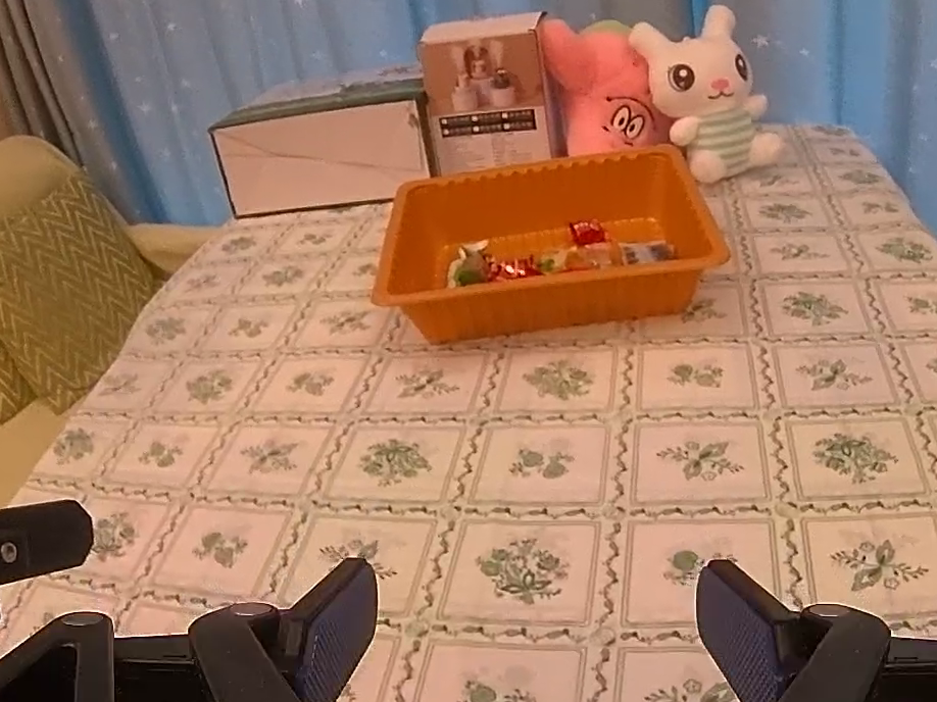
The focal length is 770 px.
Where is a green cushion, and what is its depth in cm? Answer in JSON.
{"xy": [42, 296], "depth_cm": 122.4}
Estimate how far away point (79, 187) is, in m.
1.350
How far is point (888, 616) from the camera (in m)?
0.361
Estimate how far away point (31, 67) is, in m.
1.347
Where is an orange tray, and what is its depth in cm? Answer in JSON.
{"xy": [643, 194], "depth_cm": 72.0}
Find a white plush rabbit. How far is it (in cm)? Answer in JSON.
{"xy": [700, 79], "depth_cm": 74.4}
